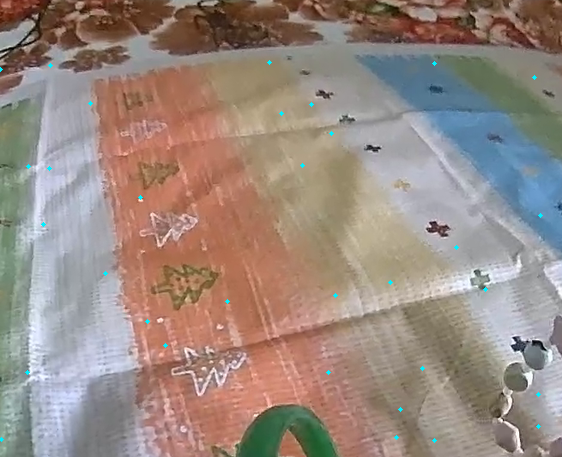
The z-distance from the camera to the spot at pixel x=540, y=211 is 16.2 inches.
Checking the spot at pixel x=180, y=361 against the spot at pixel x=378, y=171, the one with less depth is the spot at pixel x=180, y=361.
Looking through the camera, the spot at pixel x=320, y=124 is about 19.6 inches away.
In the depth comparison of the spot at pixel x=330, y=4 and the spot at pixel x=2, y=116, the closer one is the spot at pixel x=2, y=116.
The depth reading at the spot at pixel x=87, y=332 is 11.8 inches.
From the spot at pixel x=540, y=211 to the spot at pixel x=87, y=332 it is 14.4 inches.
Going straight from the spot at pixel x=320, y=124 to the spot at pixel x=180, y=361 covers 11.4 inches.
